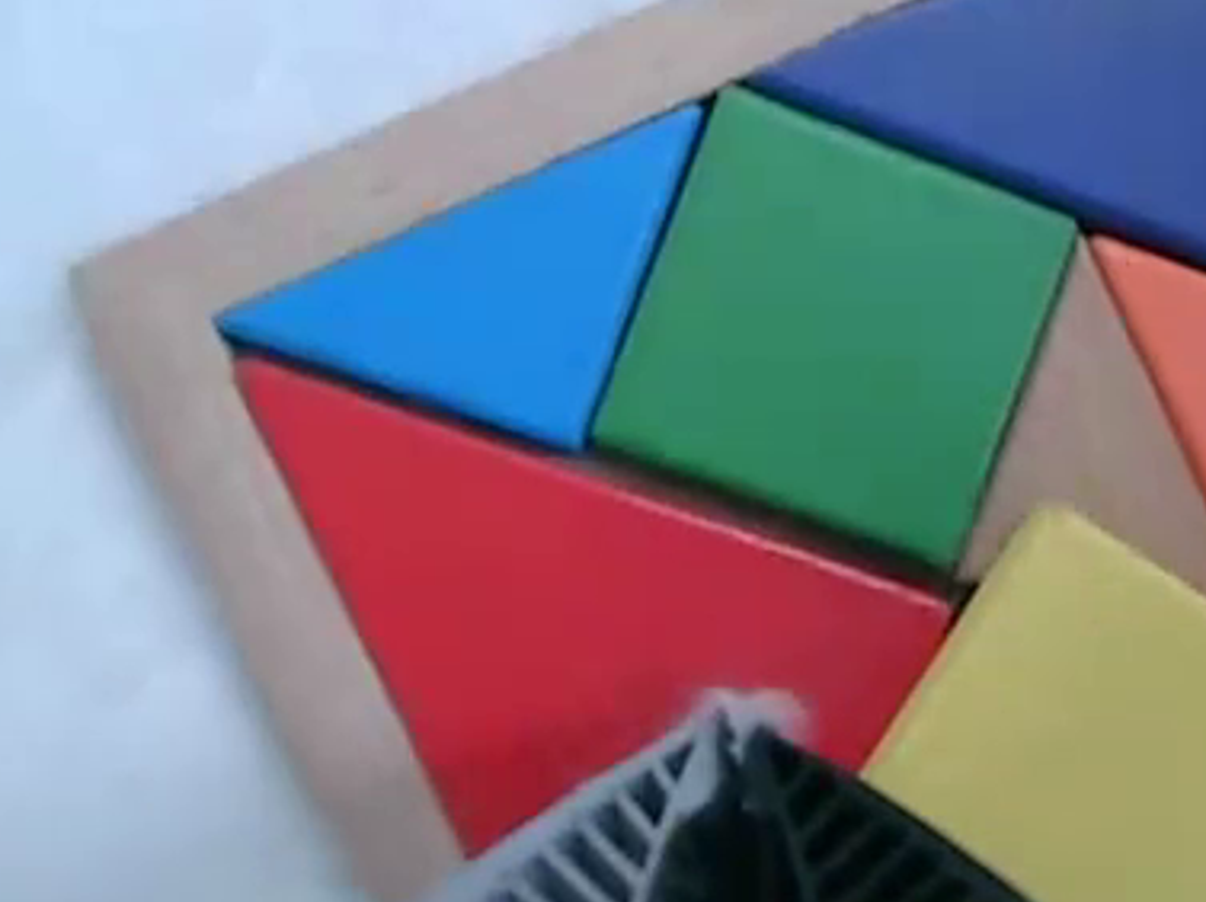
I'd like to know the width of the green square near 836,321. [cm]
3.5
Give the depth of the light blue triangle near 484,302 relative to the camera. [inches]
5.1
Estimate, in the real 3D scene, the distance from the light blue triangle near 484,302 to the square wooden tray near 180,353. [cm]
2.8
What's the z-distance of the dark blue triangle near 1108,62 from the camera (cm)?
13.5
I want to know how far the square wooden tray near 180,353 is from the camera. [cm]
13.0
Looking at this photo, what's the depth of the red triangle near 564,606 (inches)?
5.1
